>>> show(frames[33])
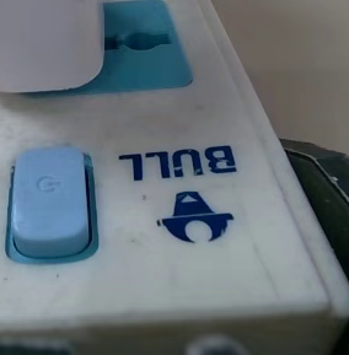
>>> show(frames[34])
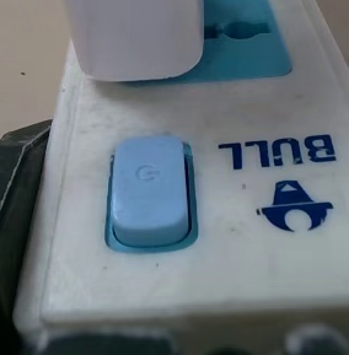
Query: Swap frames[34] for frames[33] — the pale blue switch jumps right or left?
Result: Left.
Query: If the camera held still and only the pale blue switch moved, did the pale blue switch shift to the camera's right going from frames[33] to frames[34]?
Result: Yes.
